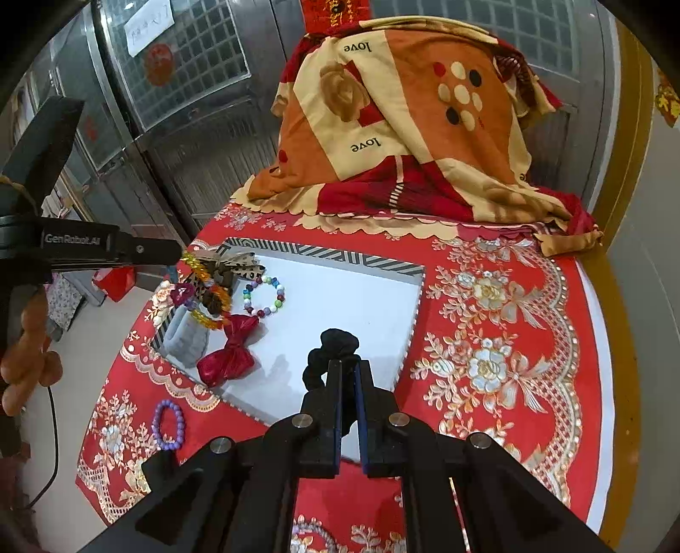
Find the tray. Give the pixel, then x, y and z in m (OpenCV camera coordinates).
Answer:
(340, 257), at (-0.003, -0.059, 0.348)

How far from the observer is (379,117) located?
1.333 feet

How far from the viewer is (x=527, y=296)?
0.952 feet

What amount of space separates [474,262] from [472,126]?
0.26 meters

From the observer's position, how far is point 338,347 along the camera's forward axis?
0.13 metres

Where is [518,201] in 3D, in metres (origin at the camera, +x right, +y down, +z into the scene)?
(0.289, -0.165, 0.337)

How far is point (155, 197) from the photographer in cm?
93.7

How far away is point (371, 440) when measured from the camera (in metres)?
0.07

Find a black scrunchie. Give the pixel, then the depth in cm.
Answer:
(338,343), 12.9 cm

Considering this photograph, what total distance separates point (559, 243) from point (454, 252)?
19.0cm

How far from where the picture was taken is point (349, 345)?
12.9 cm

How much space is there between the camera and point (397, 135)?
1.370 ft

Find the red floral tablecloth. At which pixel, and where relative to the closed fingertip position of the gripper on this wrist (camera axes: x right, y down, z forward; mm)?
[488, 340], offset (167, 8, 139)

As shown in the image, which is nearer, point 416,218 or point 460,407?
point 460,407

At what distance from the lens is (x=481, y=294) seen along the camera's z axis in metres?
0.31

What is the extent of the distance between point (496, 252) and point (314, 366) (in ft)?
1.13

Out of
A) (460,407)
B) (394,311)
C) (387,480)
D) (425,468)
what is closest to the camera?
(425,468)

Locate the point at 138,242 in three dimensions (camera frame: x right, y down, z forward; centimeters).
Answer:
(-13.1, -3.8, 12.8)

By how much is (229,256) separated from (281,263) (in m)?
0.09

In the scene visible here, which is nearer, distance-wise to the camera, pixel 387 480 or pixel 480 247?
pixel 387 480

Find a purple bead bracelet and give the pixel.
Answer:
(169, 425)
